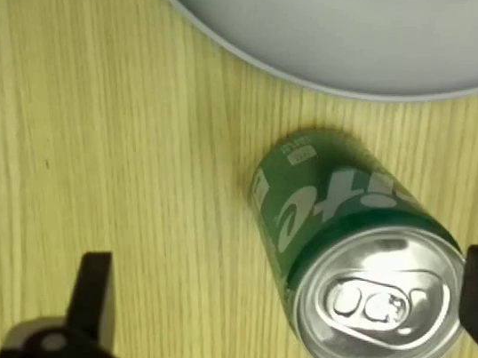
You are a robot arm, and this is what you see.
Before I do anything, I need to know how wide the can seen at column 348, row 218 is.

approx. 2.2 inches

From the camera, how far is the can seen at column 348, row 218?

approx. 7.8 inches

